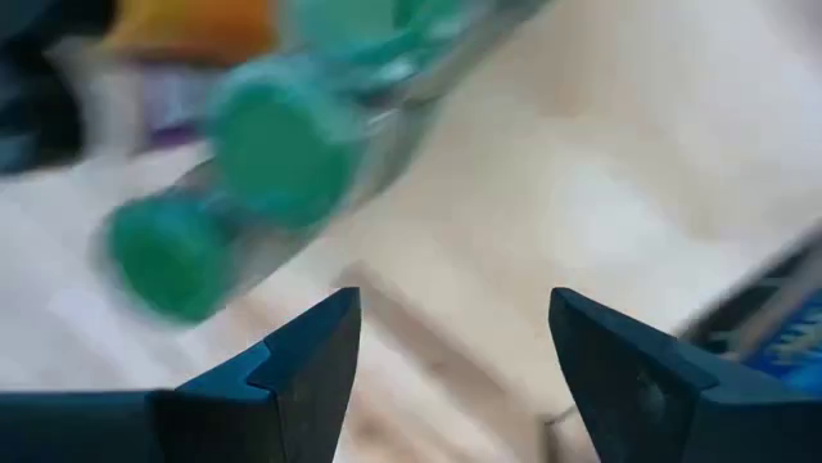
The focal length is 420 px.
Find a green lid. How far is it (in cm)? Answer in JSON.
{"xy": [170, 252], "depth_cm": 12.7}
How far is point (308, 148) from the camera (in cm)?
10.8
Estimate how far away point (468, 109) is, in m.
0.198
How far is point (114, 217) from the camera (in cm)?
12.8
